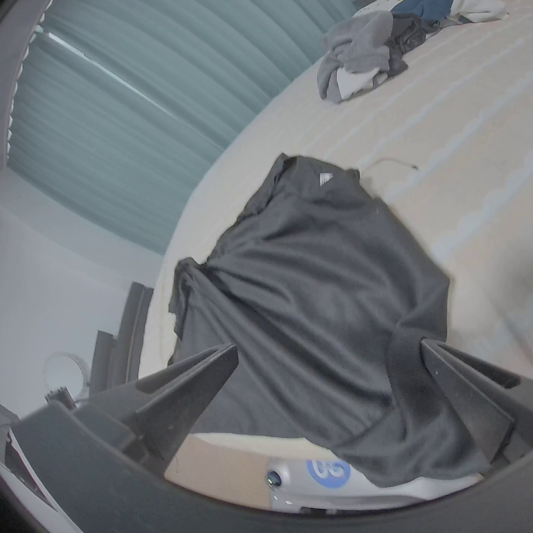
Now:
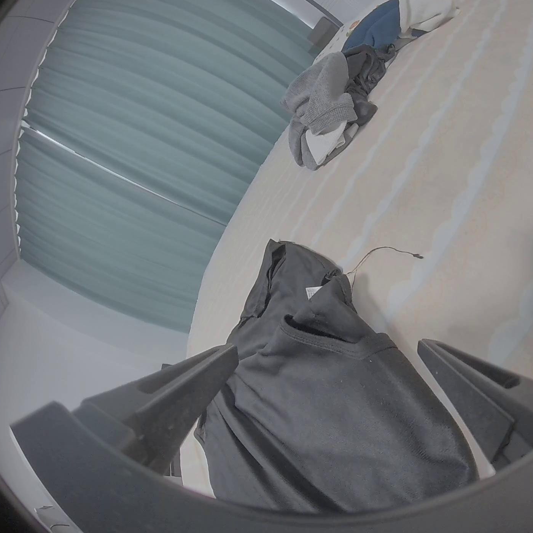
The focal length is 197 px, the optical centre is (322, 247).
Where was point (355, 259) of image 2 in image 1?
[363, 166]
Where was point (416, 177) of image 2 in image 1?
[426, 119]
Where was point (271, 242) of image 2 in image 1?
[282, 154]
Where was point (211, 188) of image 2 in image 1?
[217, 111]
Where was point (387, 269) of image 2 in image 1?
[389, 174]
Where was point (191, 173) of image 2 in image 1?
[200, 92]
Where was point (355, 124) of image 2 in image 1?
[385, 74]
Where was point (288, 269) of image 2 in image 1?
[297, 175]
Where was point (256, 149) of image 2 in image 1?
[271, 81]
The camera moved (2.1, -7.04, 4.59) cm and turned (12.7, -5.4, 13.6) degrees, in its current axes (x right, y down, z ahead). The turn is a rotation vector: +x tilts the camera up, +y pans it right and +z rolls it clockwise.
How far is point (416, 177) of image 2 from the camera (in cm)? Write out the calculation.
In image 1: (426, 119)
Lens distortion: too large to triangulate
Depth by eye ≈ 17.2 cm
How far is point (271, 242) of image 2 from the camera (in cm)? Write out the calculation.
In image 1: (282, 154)
Lens distortion: too large to triangulate
Depth by eye ≈ 35.0 cm
